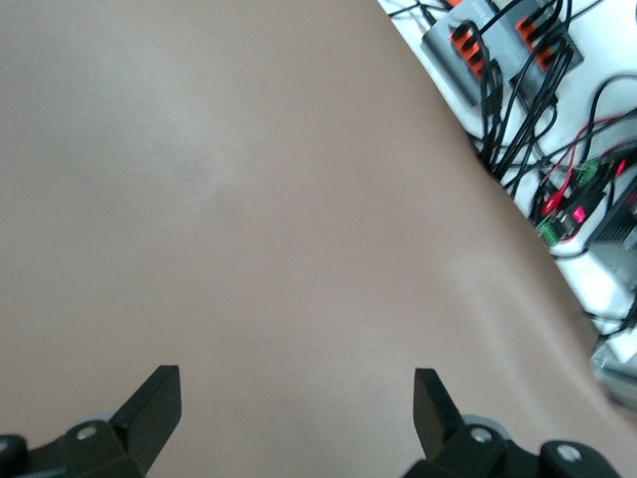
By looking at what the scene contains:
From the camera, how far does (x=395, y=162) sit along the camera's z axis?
16.31 inches

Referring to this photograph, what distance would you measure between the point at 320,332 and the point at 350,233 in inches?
4.07

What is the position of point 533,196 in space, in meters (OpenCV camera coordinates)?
(0.245, -0.048, 0.447)

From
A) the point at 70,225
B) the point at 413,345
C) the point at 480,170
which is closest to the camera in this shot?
the point at 70,225

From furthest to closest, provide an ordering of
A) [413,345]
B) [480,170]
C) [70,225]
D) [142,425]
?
[480,170] → [413,345] → [70,225] → [142,425]

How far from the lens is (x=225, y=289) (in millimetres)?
381

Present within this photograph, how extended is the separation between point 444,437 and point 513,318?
1.193ft

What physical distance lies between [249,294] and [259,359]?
0.207ft

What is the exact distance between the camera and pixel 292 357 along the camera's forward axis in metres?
0.388

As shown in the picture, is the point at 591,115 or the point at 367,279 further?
the point at 591,115

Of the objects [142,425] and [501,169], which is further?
[501,169]

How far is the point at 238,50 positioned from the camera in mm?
391

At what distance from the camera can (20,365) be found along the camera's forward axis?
13.89 inches

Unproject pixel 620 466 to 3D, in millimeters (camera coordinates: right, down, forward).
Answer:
(343, 258, 443)

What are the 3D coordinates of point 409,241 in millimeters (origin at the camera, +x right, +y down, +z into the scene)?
(95, 3, 412)

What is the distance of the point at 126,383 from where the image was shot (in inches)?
14.36

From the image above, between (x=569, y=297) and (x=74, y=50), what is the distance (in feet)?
1.882

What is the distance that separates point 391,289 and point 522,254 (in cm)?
16.0

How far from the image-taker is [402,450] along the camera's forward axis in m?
0.401

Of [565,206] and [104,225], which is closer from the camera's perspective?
[104,225]

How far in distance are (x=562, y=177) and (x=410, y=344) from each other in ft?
0.862

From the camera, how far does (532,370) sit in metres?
0.431

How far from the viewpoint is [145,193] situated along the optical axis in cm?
37.3
